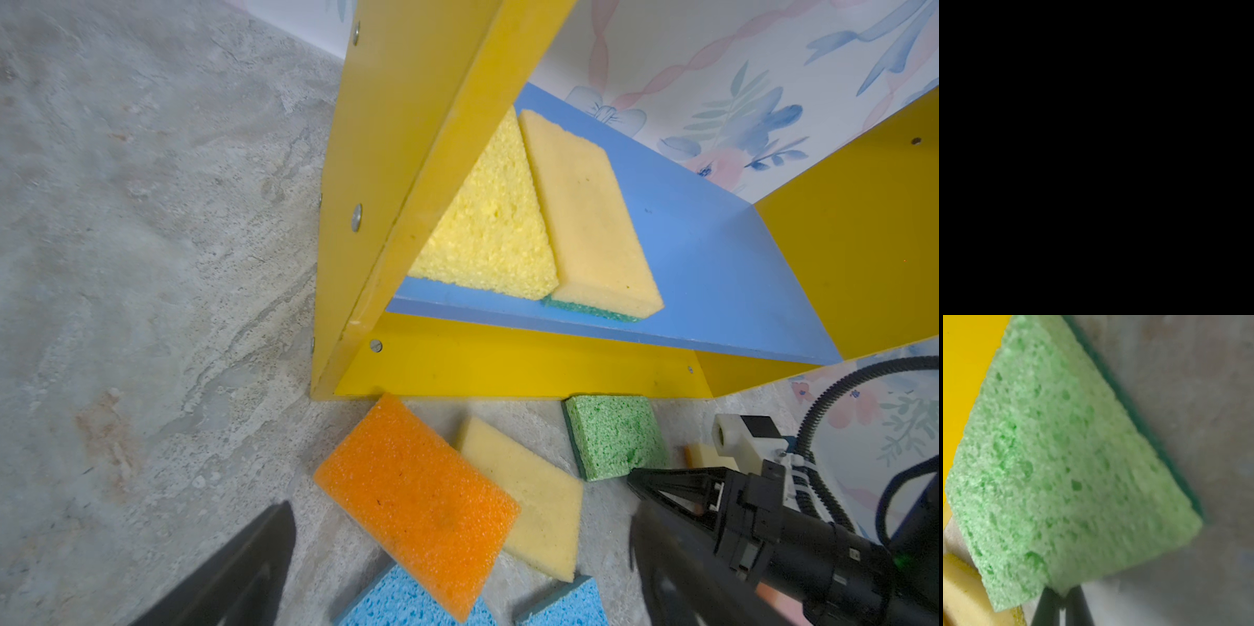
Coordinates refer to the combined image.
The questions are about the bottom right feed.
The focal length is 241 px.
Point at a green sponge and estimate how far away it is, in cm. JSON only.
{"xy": [1064, 460], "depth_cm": 7.1}
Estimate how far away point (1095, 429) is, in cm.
6.2
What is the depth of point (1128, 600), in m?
0.090
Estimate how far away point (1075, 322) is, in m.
0.076
